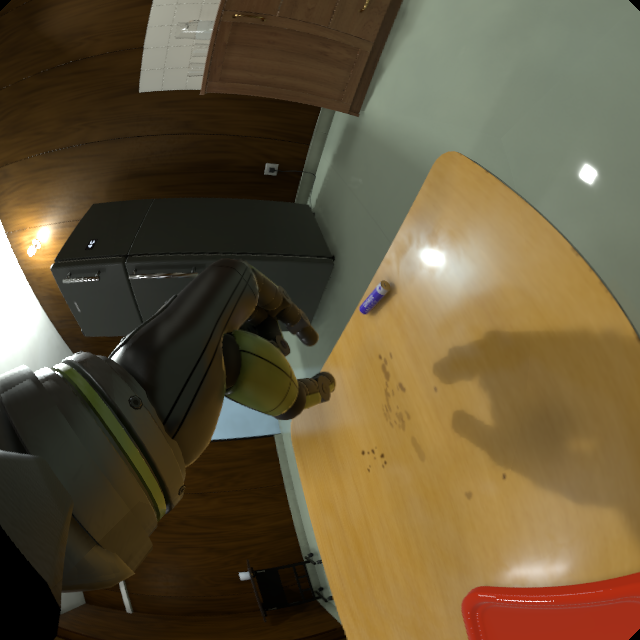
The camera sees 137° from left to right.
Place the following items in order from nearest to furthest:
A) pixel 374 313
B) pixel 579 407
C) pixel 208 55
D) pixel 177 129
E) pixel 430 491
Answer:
pixel 579 407, pixel 430 491, pixel 374 313, pixel 208 55, pixel 177 129

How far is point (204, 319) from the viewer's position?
0.089 m

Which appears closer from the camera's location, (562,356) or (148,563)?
(562,356)

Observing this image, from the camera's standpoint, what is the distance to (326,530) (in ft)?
1.238

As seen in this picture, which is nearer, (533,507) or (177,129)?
(533,507)

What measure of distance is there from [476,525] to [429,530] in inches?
2.19

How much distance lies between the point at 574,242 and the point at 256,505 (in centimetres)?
318.2

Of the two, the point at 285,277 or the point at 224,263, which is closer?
the point at 224,263

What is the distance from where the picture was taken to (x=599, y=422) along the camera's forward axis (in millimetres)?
65

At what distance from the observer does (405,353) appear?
207 millimetres

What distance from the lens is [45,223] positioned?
4.000ft

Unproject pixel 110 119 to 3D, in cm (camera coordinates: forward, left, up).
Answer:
(95.2, 129.1, 123.6)

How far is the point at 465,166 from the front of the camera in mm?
135

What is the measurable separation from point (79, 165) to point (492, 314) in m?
2.224

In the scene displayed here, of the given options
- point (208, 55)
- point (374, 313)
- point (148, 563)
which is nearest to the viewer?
point (374, 313)

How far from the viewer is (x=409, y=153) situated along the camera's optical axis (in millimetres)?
815

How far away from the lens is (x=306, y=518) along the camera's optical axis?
219.4 cm

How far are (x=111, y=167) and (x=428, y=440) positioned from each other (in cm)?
211.2

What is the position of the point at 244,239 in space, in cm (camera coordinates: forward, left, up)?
(130.9, 39.1, 41.7)

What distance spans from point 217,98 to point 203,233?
875 millimetres

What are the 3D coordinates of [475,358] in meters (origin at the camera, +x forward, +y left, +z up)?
(0.141, -0.093, -0.023)

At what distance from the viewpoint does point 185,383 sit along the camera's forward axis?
0.071m

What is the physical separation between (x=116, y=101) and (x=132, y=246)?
1007 mm
